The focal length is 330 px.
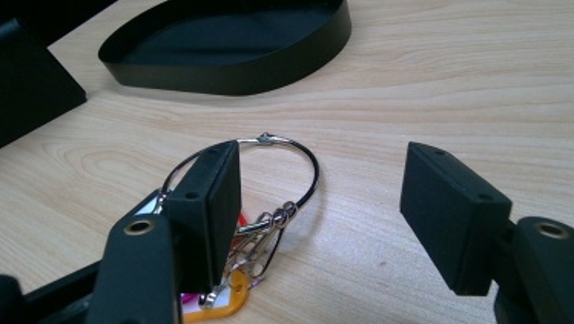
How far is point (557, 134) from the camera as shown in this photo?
0.526 ft

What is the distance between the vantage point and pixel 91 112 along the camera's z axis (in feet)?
1.110

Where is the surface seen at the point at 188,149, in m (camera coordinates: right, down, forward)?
(-0.072, -0.009, 0.245)

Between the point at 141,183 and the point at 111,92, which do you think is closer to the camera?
the point at 141,183

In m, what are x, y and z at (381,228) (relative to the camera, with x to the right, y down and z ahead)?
(0.044, 0.031, 0.156)

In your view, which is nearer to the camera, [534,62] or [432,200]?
[432,200]

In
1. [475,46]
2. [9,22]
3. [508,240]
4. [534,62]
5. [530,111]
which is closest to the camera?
[508,240]

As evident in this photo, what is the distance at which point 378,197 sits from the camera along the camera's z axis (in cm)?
16.7

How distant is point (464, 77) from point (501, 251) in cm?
17.0

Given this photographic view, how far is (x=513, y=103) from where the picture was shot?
0.596 ft

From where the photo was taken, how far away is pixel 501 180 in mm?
153

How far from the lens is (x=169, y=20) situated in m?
0.440

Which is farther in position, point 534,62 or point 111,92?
point 111,92

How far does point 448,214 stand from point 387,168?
0.101 metres

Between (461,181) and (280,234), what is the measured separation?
9.5 cm

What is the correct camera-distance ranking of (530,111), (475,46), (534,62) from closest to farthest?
(530,111)
(534,62)
(475,46)

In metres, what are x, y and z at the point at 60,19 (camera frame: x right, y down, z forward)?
(-0.440, -0.278, 0.647)

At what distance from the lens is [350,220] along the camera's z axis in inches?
6.42

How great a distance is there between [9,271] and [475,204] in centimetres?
26.6

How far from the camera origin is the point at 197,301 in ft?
0.506

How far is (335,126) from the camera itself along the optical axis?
0.700 ft

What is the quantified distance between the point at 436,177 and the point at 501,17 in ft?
0.739

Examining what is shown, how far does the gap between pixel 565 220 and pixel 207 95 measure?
0.253 metres
